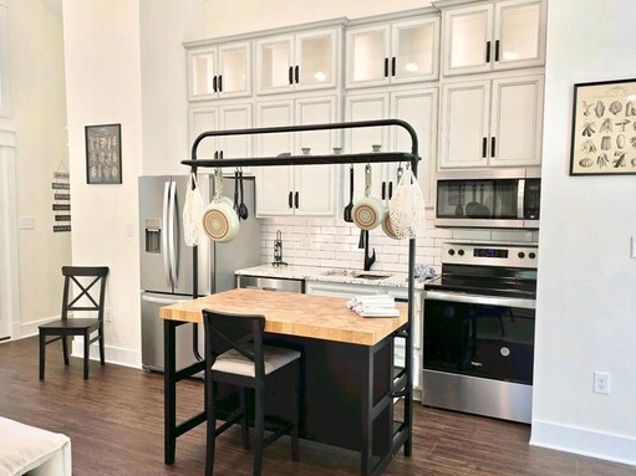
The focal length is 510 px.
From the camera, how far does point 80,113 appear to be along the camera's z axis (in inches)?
193

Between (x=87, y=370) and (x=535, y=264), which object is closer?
(x=535, y=264)

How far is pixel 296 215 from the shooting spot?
4.51 meters

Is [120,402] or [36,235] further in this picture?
[36,235]

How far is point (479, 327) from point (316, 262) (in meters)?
1.77

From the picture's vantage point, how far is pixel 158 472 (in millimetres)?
2884

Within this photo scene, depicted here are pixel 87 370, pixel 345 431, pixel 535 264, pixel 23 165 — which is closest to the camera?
pixel 345 431

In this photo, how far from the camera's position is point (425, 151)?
4.02m

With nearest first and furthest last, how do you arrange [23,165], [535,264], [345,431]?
[345,431], [535,264], [23,165]

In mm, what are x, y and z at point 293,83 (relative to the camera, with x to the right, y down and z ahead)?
(-218, -1344, 4470)

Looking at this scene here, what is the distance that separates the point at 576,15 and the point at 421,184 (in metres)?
1.51

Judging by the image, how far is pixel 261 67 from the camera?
462 cm

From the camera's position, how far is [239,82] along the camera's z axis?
4.74 meters

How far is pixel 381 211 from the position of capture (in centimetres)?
287

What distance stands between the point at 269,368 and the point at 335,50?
2777mm

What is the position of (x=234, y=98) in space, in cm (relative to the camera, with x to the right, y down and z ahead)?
(-77, -129, 473)

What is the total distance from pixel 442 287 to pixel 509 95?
1459 mm

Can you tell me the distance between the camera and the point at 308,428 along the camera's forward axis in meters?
3.09

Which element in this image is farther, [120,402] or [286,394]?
[120,402]

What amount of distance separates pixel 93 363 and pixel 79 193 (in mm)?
1664

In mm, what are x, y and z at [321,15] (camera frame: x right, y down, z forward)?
(33, -2059, 4756)

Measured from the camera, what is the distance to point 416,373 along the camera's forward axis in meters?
3.91

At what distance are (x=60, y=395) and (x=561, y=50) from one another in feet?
14.3
